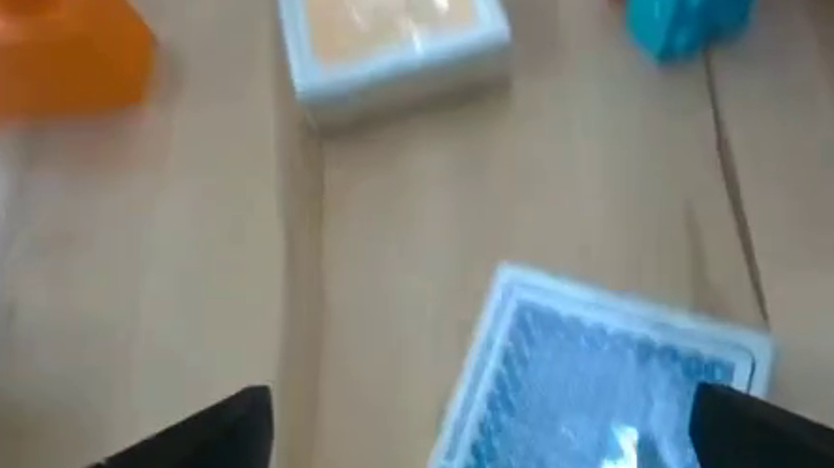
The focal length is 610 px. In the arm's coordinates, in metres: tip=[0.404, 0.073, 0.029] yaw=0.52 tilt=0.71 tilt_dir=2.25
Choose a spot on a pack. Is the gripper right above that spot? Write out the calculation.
Pack: pixel (586, 455)
Going straight down, the gripper lands at: (497, 440)
Offset right in the picture ≈ 0.021 m
Offset up in the picture ≈ -0.004 m
Picture right, in the arm's axes = (cos(yaw), sin(yaw)) = (cos(0.52), sin(0.52)) = (0.868, 0.497)
Picture up, in the arm's axes = (-sin(yaw), cos(yaw)) = (-0.497, 0.868)
Move = offset right × picture right + offset up × picture up = 0.021 × (0.868, 0.497) + (-0.004) × (-0.497, 0.868) = (0.020, 0.007) m
Target = tip + move = (0.404, 0.073) + (0.020, 0.007) = (0.424, 0.080) m
Distance to move = √(0.020² + 0.007²) = 0.021 m
Lined up (within 0.02 m)? 0.021 ≥ 0.02, so no
